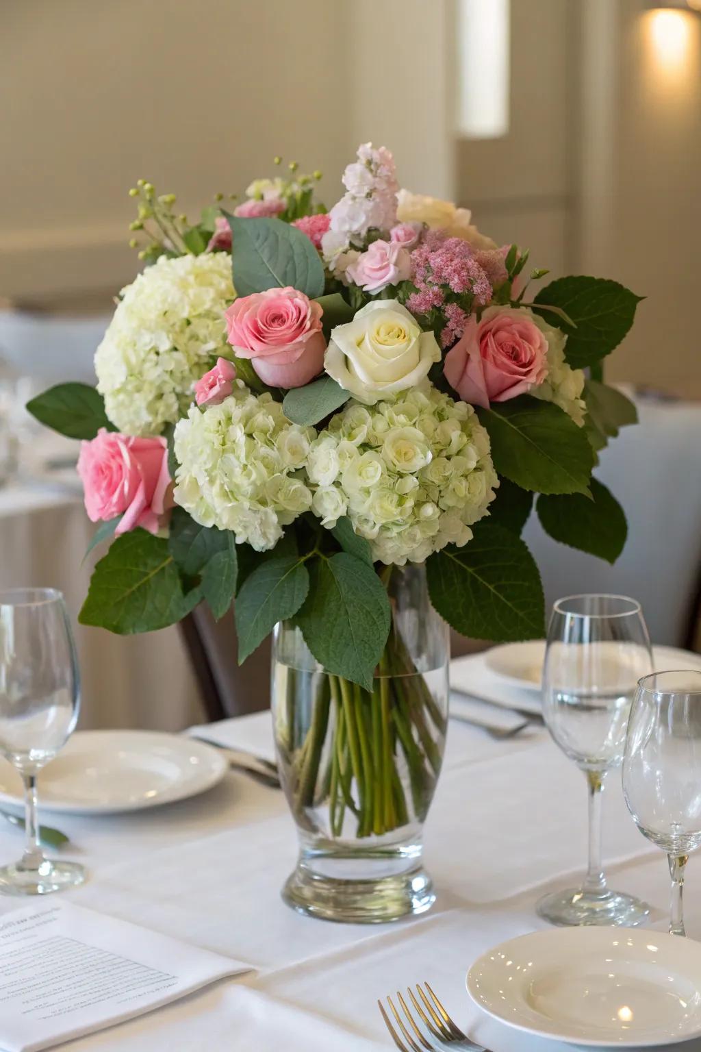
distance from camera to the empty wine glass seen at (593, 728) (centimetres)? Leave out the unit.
139.6
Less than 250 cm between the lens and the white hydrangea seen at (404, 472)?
yes
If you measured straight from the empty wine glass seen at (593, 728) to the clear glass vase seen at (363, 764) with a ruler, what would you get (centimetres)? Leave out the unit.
16.0
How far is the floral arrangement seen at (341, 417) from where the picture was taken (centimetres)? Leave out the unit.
130.0
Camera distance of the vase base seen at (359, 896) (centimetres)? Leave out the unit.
138.5
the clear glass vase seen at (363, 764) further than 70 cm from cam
yes
